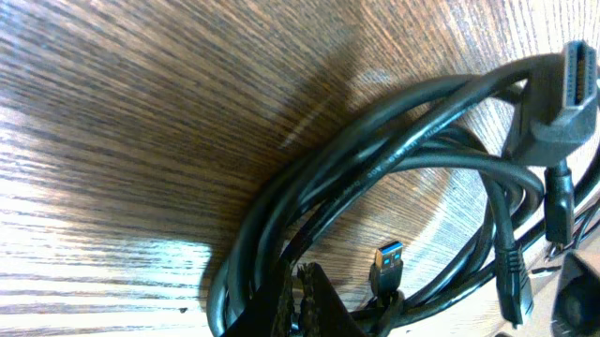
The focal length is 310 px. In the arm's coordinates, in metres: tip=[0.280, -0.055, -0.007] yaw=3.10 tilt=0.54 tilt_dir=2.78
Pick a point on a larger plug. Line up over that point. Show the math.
Larger plug: at (562, 103)
Spot straight below the gripper: (281, 252)
Gap right in the picture ≈ 0.061 m
Gap up in the picture ≈ 0.055 m
Picture right, in the arm's axes = (cos(yaw), sin(yaw)) = (cos(3.10), sin(3.10)) = (-0.999, 0.042)
Picture up, in the arm's axes = (-sin(yaw), cos(yaw)) = (-0.042, -0.999)
Move = gap right · picture right + gap up · picture up = 0.061 · (-0.999, 0.042) + 0.055 · (-0.042, -0.999) = (-0.063, -0.052) m
Goal = tip + move = (0.280, -0.055) + (-0.063, -0.052) = (0.217, -0.107) m
Length of the move = √((-0.063)² + (-0.052)²) = 0.082 m
Already lined up (within 0.02 m)? 0.082 ≥ 0.02, so no
